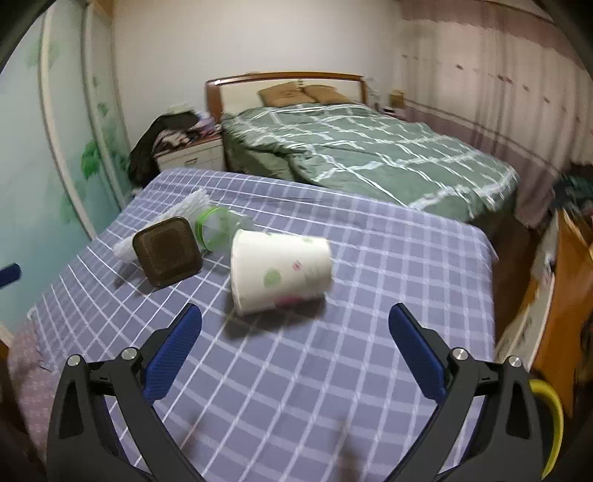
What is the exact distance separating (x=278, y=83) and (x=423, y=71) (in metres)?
1.90

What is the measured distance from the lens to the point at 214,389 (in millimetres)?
149

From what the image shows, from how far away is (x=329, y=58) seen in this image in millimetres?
1975

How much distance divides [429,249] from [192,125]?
76.97 inches

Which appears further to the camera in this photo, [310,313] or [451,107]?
[451,107]

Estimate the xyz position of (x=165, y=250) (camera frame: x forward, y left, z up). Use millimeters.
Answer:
(220, 140, -9)

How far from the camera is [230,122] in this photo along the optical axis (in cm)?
171.0

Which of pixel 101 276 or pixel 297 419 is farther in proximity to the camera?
pixel 101 276

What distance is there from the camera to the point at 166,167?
5.248ft

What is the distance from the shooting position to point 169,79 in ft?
4.79

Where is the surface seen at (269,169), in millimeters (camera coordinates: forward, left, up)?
(1065, 121, 356)

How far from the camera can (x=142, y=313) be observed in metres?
0.20

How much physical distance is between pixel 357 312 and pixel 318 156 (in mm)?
893

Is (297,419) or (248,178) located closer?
(297,419)

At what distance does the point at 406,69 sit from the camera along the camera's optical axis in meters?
2.13

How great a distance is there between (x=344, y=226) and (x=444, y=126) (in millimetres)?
2887

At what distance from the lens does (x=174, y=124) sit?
1.51m

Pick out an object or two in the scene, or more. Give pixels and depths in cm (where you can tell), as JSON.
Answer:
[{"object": "green band", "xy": [200, 230]}, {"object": "white paper cup", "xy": [280, 271], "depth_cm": 18.5}, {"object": "white foam net sleeve", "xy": [185, 208]}, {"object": "brown square container", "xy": [168, 252], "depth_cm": 22.2}]
